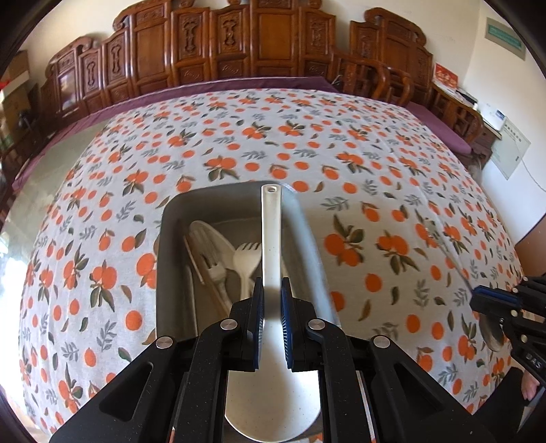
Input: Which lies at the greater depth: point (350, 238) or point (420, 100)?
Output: point (420, 100)
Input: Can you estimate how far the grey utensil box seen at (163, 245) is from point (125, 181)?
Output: 20.4 cm
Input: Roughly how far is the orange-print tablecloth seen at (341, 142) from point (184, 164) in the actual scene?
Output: 27.0 cm
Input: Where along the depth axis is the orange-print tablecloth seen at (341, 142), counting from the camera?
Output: 34.2 cm
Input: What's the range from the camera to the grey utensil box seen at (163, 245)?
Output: 15.6 cm
